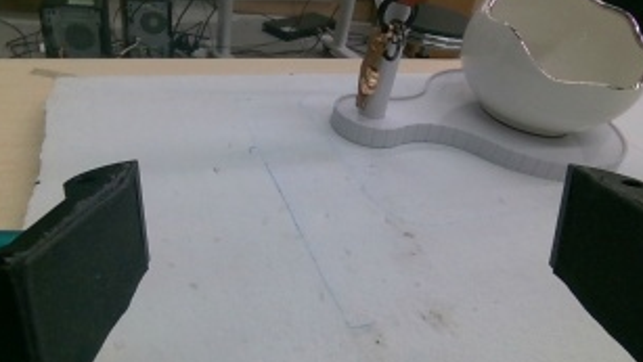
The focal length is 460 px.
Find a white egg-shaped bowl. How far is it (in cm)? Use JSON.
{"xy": [558, 55], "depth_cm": 39.4}
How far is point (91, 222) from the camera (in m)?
0.072
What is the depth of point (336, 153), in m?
0.313
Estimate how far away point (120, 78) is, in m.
0.357
